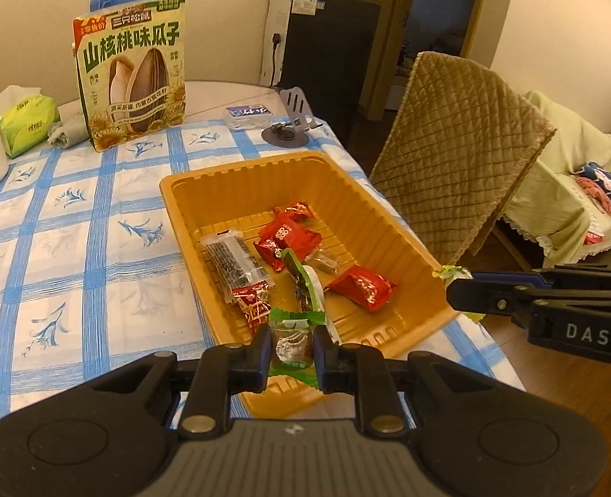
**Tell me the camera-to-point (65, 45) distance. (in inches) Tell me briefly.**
Point (65, 45) has a depth from the camera of 29.7 inches.

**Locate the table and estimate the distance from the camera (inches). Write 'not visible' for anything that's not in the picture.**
(65, 239), 12.8 inches

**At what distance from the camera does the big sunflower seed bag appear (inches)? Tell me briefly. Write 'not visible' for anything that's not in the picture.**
From the lens, the big sunflower seed bag is about 16.8 inches away.

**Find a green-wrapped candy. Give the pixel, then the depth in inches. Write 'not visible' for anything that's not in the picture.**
(292, 345), 5.3 inches

